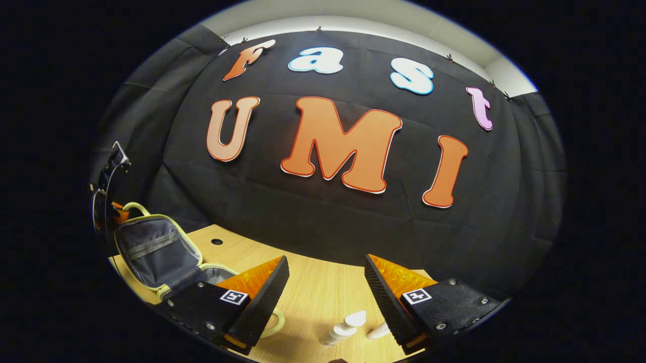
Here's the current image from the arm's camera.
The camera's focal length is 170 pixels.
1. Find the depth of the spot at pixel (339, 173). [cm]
52.7 cm
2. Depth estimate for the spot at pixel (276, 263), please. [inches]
4.9 in
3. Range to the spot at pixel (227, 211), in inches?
24.4 in
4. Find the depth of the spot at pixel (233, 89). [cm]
54.4 cm
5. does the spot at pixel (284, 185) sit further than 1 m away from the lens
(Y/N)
N
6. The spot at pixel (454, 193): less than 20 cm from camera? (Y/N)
N
